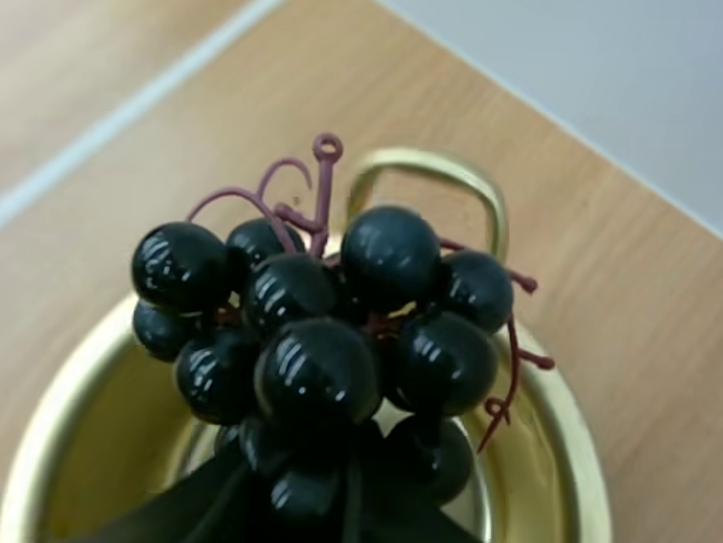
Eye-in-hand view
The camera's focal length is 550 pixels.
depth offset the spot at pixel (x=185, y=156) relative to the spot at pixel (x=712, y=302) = 4.9 centimetres
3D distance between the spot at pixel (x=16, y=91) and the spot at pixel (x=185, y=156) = 10.8 centimetres
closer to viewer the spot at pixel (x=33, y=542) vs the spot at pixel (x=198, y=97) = the spot at pixel (x=33, y=542)
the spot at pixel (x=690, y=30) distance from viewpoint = 27.5 centimetres
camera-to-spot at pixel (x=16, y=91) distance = 30.4 centimetres
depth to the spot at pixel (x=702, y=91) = 26.3 centimetres
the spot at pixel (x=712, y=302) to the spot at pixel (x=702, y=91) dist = 10.6 centimetres
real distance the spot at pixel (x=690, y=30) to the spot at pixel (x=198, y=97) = 25.3 centimetres
